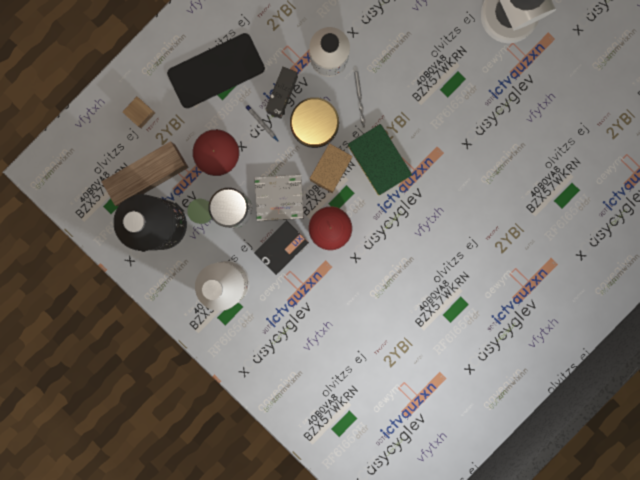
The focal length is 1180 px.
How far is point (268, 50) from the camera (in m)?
2.053
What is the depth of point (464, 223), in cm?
205.2
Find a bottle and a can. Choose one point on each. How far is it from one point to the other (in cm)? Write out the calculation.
Bottle: at (329, 51), depth ≈ 189.4 cm
Can: at (314, 122), depth ≈ 201.8 cm
Offset in the image plane ≈ 10.5 cm
Depth offset = 201.8 - 189.4 = 12.4 cm
Distance = sqrt(offset in the image plane^2 + depth offset^2) = sqrt(10.5^2 + 12.4^2) = 16.2 cm
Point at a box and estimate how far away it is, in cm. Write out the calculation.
Position in the image: (281, 92)
Opposite edges: (272, 115), (290, 70)
Size in pixels = sqrt((290 - 272)^2 + (115 - 70)^2) = 48 px
Physical size ≈ 8.3 cm
Depth = focal length * physical size / size in pixels = 1180 * 8.3 / 48 = 204.0 cm
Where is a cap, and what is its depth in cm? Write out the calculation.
Position in the image: (199, 211)
Opposite edges: (196, 199), (200, 223)
Size in pixels = sqrt((200 - 196)^2 + (223 - 199)^2) = 24 px
Physical size ≈ 4.3 cm
Depth = focal length * physical size / size in pixels = 1180 * 4.3 / 24 = 211.4 cm
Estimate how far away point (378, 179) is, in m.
2.028
